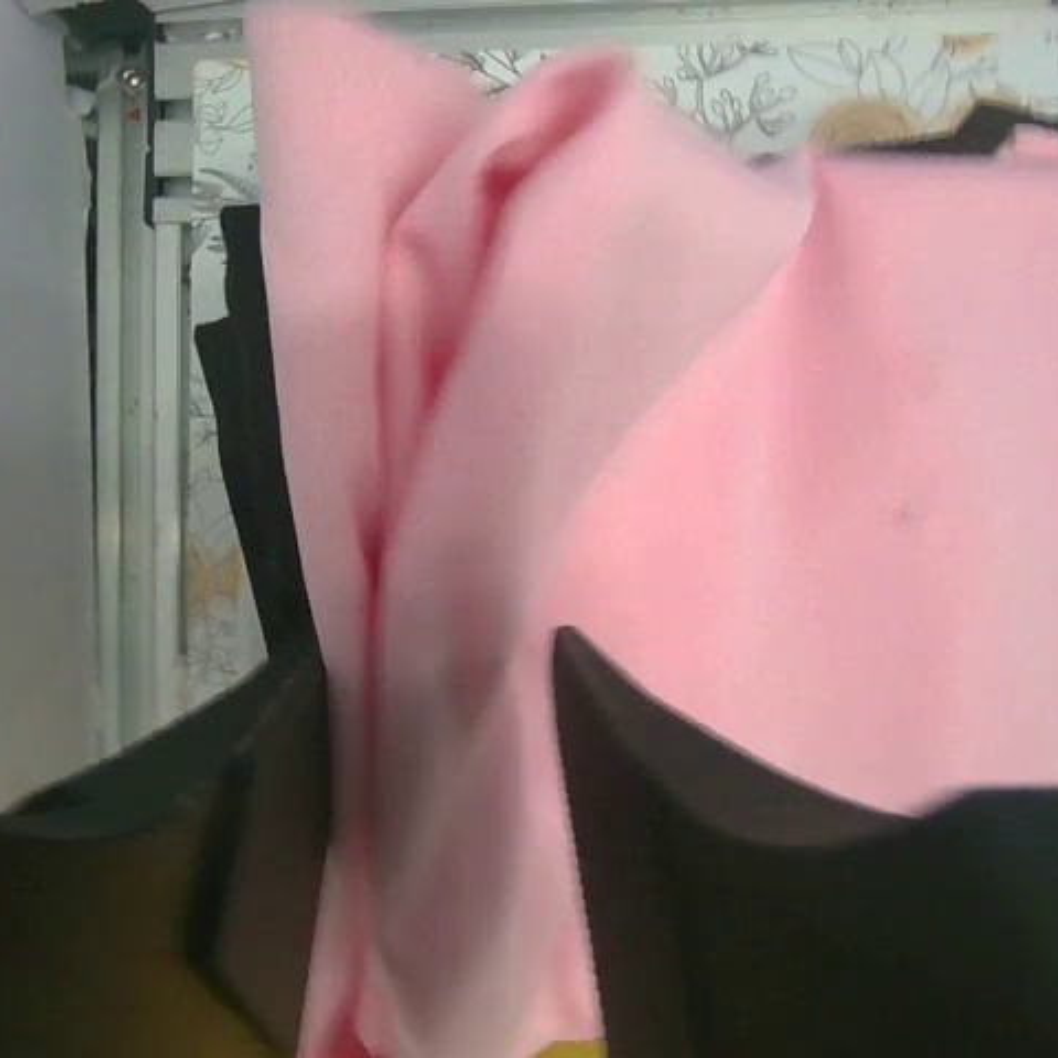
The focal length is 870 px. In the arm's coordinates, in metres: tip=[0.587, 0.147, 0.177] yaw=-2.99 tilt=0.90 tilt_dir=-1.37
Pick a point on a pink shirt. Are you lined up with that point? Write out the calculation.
Pink shirt: pixel (810, 428)
Where the gripper would land if it went straight down: (444, 641)
Gap right in the image ≈ 0.078 m
Gap up in the image ≈ 0.044 m
Image right, in the arm's axes = (cos(yaw), sin(yaw)) = (cos(-2.99), sin(-2.99)) = (-0.989, -0.151)
Image up, in the arm's axes = (-sin(yaw), cos(yaw)) = (0.151, -0.989)
Move = gap right × image right + gap up × image up = 0.078 × (-0.989, -0.151) + 0.044 × (0.151, -0.989) = (-0.070, -0.055) m
New position = tip + move = (0.587, 0.147) + (-0.070, -0.055) = (0.517, 0.092) m
Distance to move = √((-0.070)² + (-0.055)²) = 0.089 m
Lined up (within 0.02 m)? 0.089 ≥ 0.02, so no
